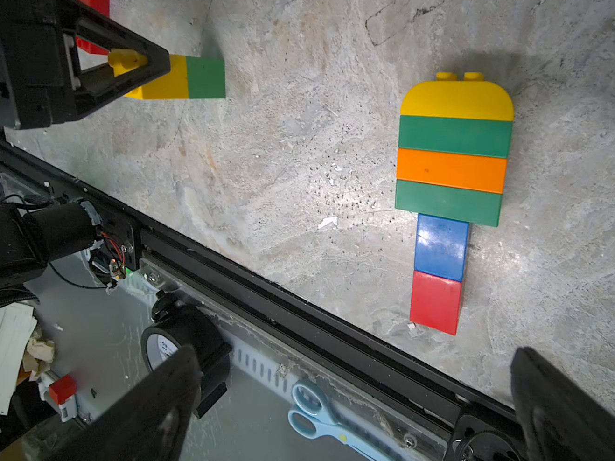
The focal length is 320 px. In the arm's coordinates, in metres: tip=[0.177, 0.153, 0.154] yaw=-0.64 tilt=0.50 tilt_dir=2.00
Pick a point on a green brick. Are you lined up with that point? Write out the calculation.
Green brick: pixel (468, 206)
Where the gripper would land: (435, 231)
Error right in the picture ≈ 0.018 m
Error up in the picture ≈ 0.019 m
Picture right, in the arm's axes = (cos(yaw), sin(yaw)) = (cos(-0.64), sin(-0.64)) = (0.802, -0.597)
Picture up, in the arm's axes = (-sin(yaw), cos(yaw)) = (0.597, 0.802)
Move = error right · picture right + error up · picture up = 0.018 · (0.802, -0.597) + 0.019 · (0.597, 0.802) = (0.026, 0.004) m
Goal = tip + move = (0.177, 0.153) + (0.026, 0.004) = (0.203, 0.157) m
Distance to move = √(0.026² + 0.004²) = 0.026 m
Lined up (within 0.02 m)? 0.026 ≥ 0.02, so no
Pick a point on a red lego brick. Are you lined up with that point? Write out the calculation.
Red lego brick: pixel (434, 293)
Where the gripper would land: (435, 231)
Error right in the picture ≈ 0.001 m
Error up in the picture ≈ -0.042 m
Picture right, in the arm's axes = (cos(yaw), sin(yaw)) = (cos(-0.64), sin(-0.64)) = (0.802, -0.597)
Picture up, in the arm's axes = (-sin(yaw), cos(yaw)) = (0.597, 0.802)
Move = error right · picture right + error up · picture up = 0.001 · (0.802, -0.597) + (-0.042) · (0.597, 0.802) = (-0.024, -0.034) m
Goal = tip + move = (0.177, 0.153) + (-0.024, -0.034) = (0.153, 0.119) m
Distance to move = √((-0.024)² + (-0.034)²) = 0.042 m
Lined up (within 0.02 m)? 0.042 ≥ 0.02, so no
